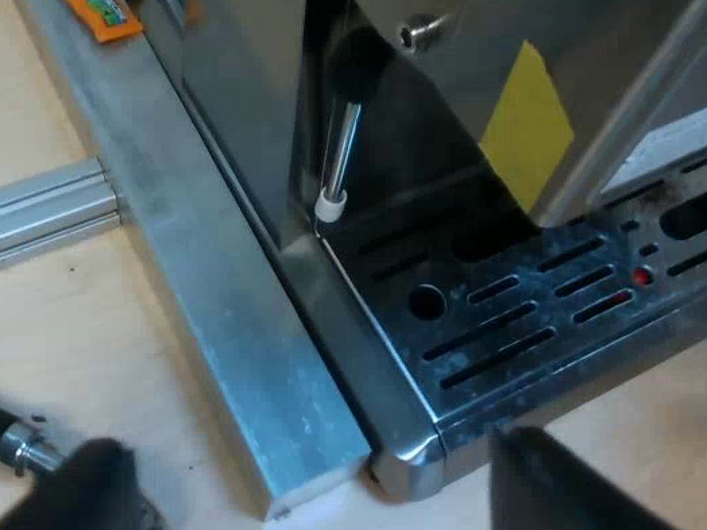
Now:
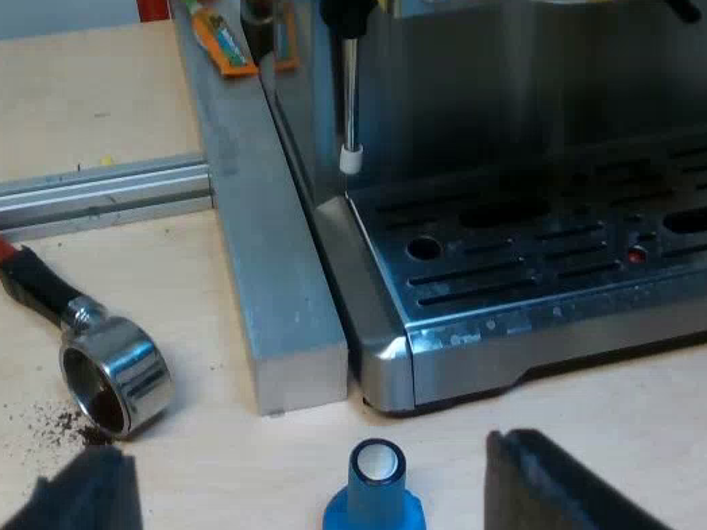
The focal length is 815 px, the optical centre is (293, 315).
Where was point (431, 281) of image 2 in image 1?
[445, 351]
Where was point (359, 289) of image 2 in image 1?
[366, 372]
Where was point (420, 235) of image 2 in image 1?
[416, 284]
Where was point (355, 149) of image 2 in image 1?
[338, 199]
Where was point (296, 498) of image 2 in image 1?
out of view
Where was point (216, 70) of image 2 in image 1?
[86, 32]
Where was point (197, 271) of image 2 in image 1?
[130, 327]
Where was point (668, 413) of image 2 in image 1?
[671, 429]
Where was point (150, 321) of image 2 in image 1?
[93, 414]
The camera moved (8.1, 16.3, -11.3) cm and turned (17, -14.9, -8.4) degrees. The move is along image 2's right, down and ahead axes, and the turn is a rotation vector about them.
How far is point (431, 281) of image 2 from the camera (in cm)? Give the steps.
Same point in image 1: (445, 351)
Lens distortion: small
With the camera's turn undone = (445, 351) rotated by (-17, 14.9, 8.4) degrees = (673, 664)
Shift in y = 664 - 281 = 383 px
Pixels from centre = 664 - 315 = 349 px
Depth = (focal length × move down - pixels from centre × move ahead) / shift = (815 × 16.3 - 349 × (-11.3)) / 383 = (13284.5 - (-3943.7)) / 383 = 17228.2 / 383 = 45.0 cm
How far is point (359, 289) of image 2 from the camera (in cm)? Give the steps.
Same point in image 1: (366, 372)
Lens distortion: small
With the camera's turn undone = (366, 372) rotated by (-17, 14.9, 8.4) degrees = (575, 669)
Shift in y = 669 - 289 = 380 px
Pixels from centre = 669 - 315 = 354 px
Depth = (focal length × move down - pixels from centre × move ahead) / shift = (815 × 16.3 - 354 × (-11.3)) / 380 = (13284.5 - (-4000.2)) / 380 = 17284.7 / 380 = 45.5 cm
